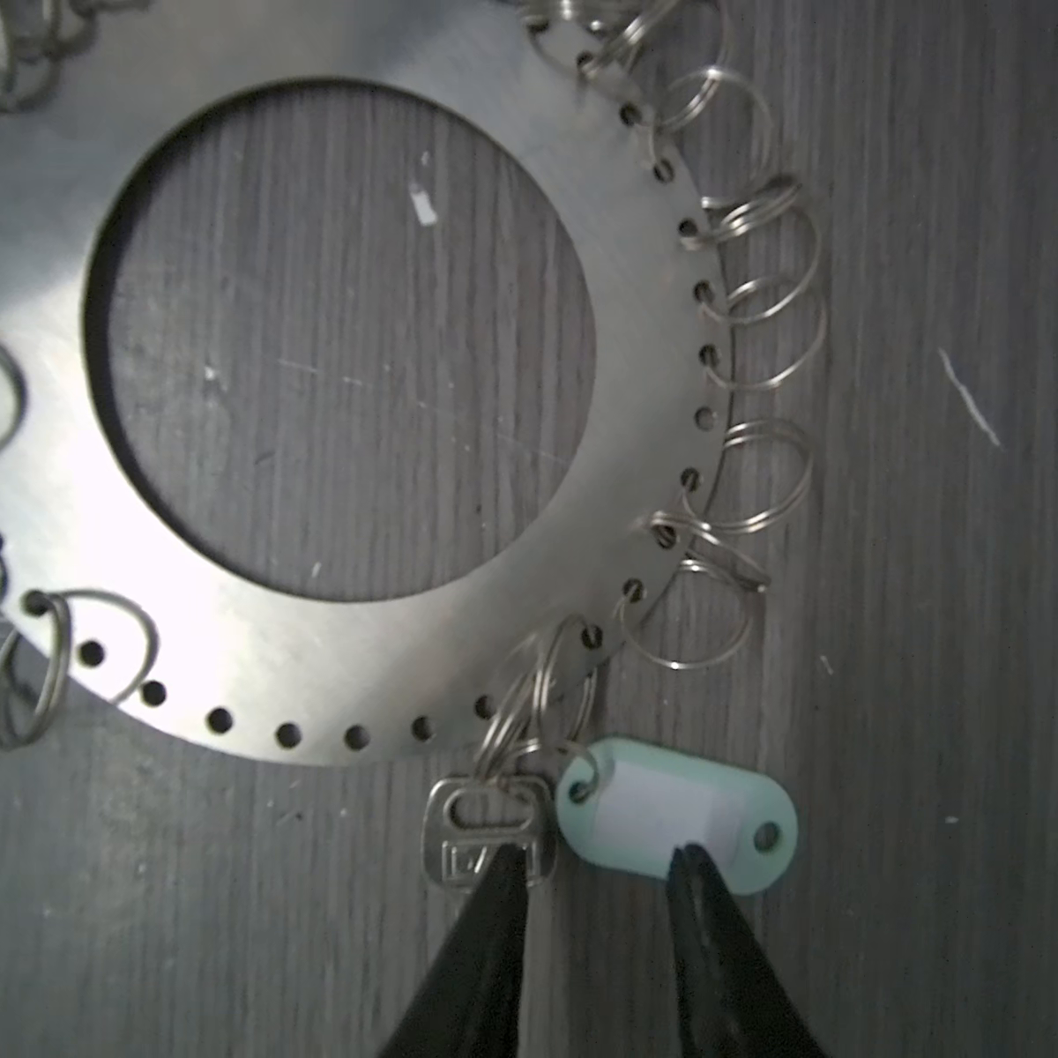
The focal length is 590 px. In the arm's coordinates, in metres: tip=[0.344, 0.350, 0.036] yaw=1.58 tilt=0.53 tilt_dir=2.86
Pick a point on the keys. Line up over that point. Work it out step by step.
Keys: at (461, 860)
Where the gripper would land: (582, 825)
Offset right in the picture ≈ -0.023 m
Offset up in the picture ≈ -0.005 m
Picture right, in the arm's axes = (cos(yaw), sin(yaw)) = (cos(1.58), sin(1.58)) = (-0.009, 1.000)
Picture up, in the arm's axes = (-sin(yaw), cos(yaw)) = (-1.000, -0.009)
Move = offset right * picture right + offset up * picture up = -0.023 * (-0.009, 1.000) + (-0.005) * (-1.000, -0.009) = (0.005, -0.023) m
Target = tip + move = (0.344, 0.350) + (0.005, -0.023) = (0.349, 0.327) m
Distance to move = sqrt(0.005^2 + (-0.023)^2) = 0.024 m
Already lined up (within 0.02 m)? 0.024 >= 0.02, so no
